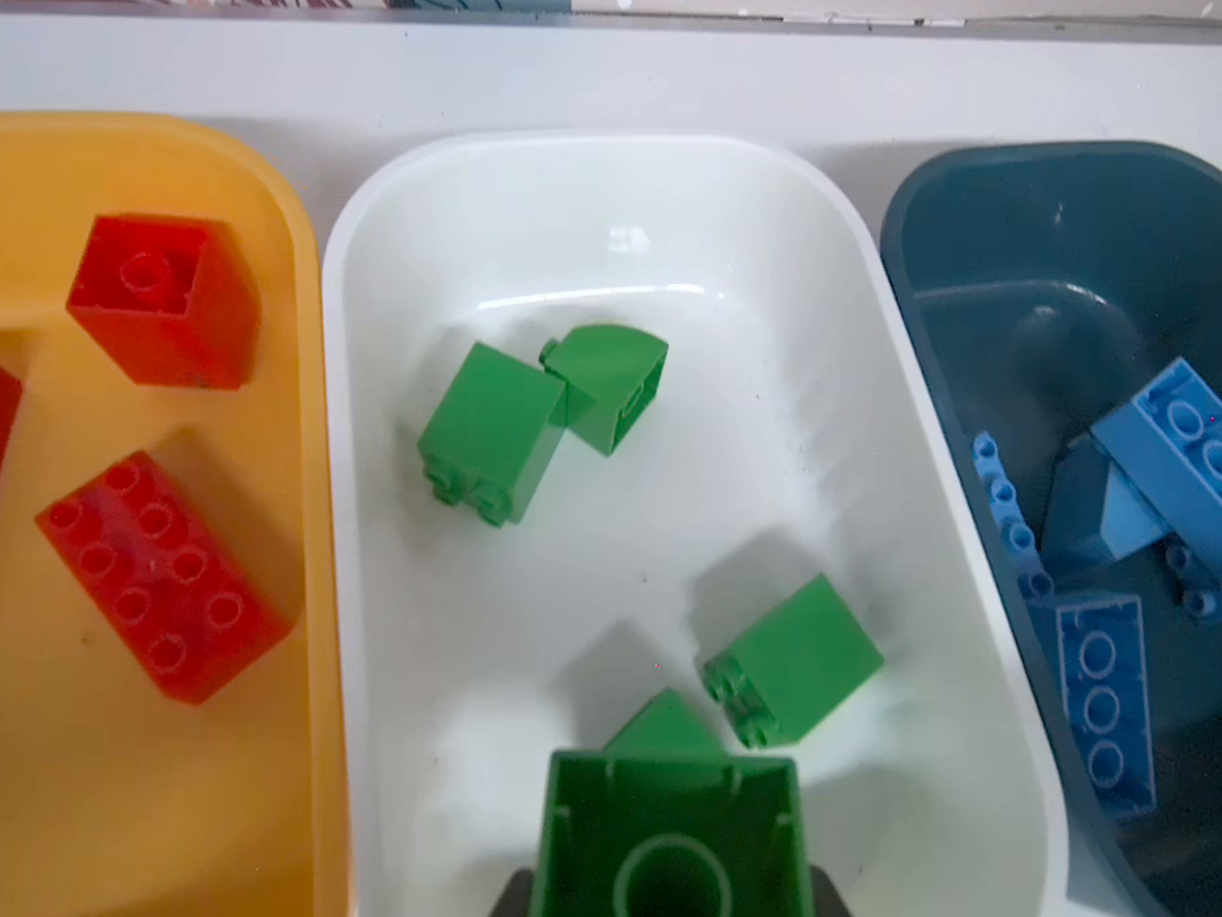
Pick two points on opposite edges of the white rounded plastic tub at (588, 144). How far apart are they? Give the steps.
Real size ≈ 16.2 cm
Opposite edges: (342, 608), (978, 567)
Apparent size = √((978 - 342)² + (608 - 567)²) = 637 px
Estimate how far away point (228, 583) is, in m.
0.20
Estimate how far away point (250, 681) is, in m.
0.21
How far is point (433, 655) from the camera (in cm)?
21.3
